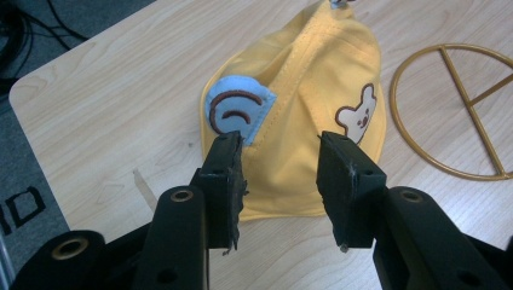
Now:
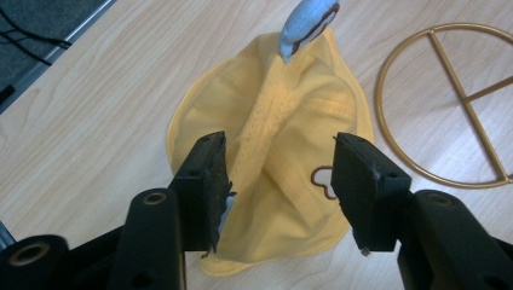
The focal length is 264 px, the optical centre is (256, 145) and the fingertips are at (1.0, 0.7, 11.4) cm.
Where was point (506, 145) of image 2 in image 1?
[504, 147]
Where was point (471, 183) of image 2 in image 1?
[472, 174]
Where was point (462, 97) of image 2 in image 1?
[467, 101]
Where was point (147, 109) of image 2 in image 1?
[187, 71]
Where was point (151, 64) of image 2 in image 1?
[199, 37]
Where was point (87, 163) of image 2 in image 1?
[123, 108]
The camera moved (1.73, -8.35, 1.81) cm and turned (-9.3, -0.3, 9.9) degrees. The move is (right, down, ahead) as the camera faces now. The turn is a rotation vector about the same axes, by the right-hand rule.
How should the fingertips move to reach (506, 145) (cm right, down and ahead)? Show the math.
Same point in image 1: (504, 147)
Lens distortion: small
Corrected for the turn = (504, 147) rotated by (9.3, 0.3, -9.9) degrees = (506, 59)
Parallax in y = 59 - 145 = -86 px
Pixels from centre = 59 - 145 = -86 px
Depth = (focal length * move down - pixels from centre * move ahead) / parallax = (264 * (-8.35) - (-86) * 1.81) / (-86) = (-2204.4 - (-155.66)) / (-86) = -2048.74 / (-86) = 23.8 cm
Right of the camera ≈ 22.8 cm
Down from the camera ≈ 0.0 cm
Offset = (right, down, depth) - fingertips = (22.8, 0.0, 23.8) - (1.0, 0.7, 11.4) = (21.8, -0.7, 12.4) cm
Between the fingers? no
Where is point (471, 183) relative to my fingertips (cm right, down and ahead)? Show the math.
Same point in image 1: (472, 174)
Lens distortion: small
Corrected for the turn = (472, 174) rotated by (9.3, 0.3, -9.9) degrees = (474, 93)
Parallax in y = 93 - 183 = -90 px
Pixels from centre = 93 - 145 = -52 px
Depth = (focal length * move down - pixels from centre * move ahead) / parallax = (264 * (-8.35) - (-52) * 1.81) / (-90) = (-2204.4 - (-94.12)) / (-90) = -2110.28 / (-90) = 23.4 cm
Right of the camera ≈ 19.3 cm
Down from the camera ≈ 3.4 cm
Offset = (right, down, depth) - fingertips = (19.3, 3.4, 23.4) - (1.0, 0.7, 11.4) = (18.3, 2.7, 12.0) cm
Between the fingers? no
